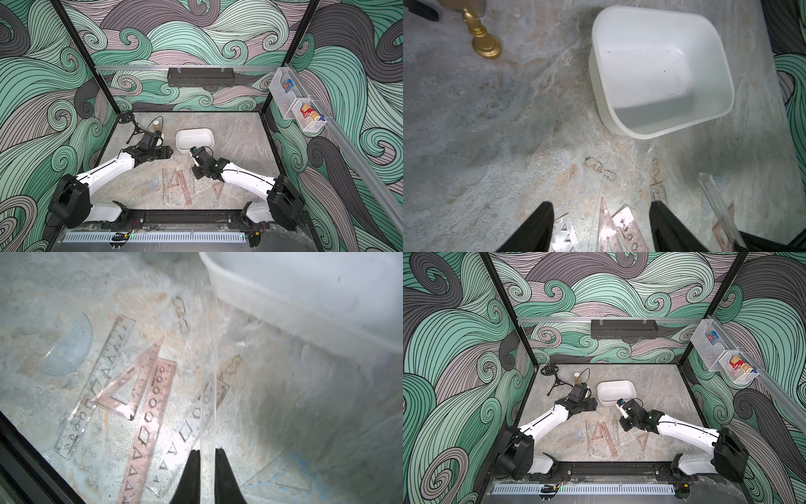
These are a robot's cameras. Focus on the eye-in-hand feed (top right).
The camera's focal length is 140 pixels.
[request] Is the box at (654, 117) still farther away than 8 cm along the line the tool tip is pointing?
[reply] yes
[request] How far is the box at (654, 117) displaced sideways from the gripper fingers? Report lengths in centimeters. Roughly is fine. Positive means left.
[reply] -10
